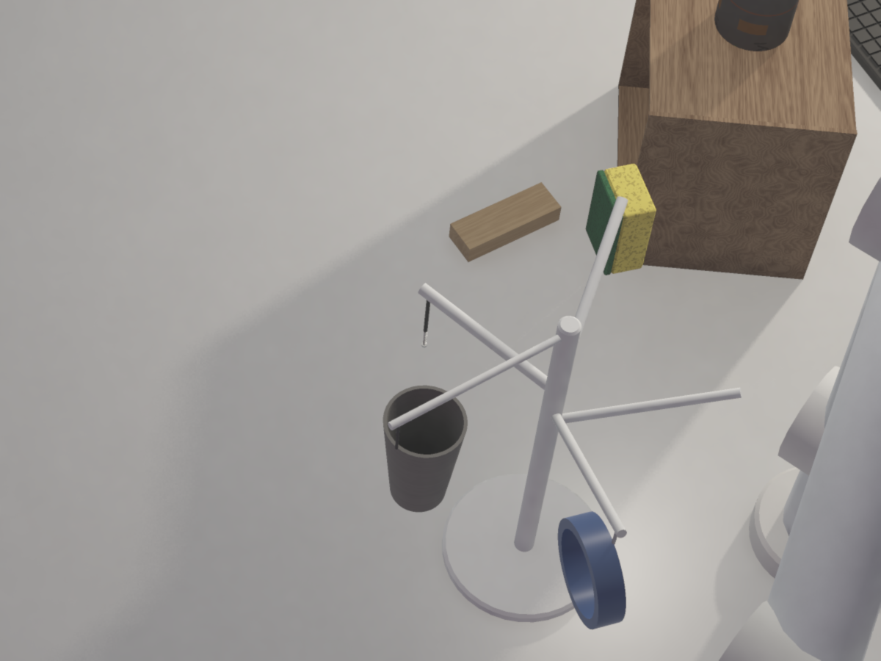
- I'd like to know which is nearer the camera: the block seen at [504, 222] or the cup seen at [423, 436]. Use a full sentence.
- Between the block seen at [504, 222] and the cup seen at [423, 436], the lens is nearest to the cup.
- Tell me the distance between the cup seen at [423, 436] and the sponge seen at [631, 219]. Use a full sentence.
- The distance of the cup seen at [423, 436] from the sponge seen at [631, 219] is about 0.27 m.
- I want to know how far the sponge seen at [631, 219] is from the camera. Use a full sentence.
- The distance from the camera to the sponge seen at [631, 219] comes out to 1.69 m.
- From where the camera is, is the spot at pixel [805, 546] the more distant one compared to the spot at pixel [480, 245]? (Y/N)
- N
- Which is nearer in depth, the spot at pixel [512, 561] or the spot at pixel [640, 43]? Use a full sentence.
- Weighing the spot at pixel [512, 561] against the spot at pixel [640, 43] for camera distance, the nearer is the spot at pixel [512, 561].
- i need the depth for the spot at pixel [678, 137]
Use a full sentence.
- The spot at pixel [678, 137] appears at a camera distance of 1.91 m.
